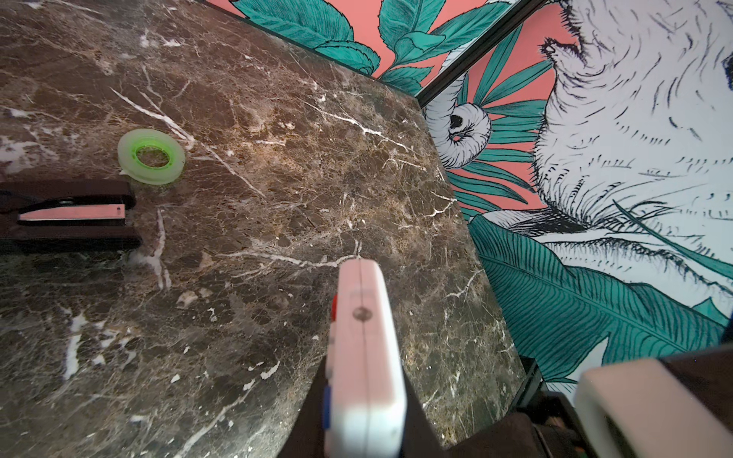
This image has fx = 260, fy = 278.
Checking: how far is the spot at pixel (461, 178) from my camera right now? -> The depth is 73.6 cm.
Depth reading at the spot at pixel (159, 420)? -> Estimated at 19.6 cm.
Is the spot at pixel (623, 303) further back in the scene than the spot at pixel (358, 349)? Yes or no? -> yes
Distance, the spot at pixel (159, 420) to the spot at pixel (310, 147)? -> My estimate is 33.2 cm.
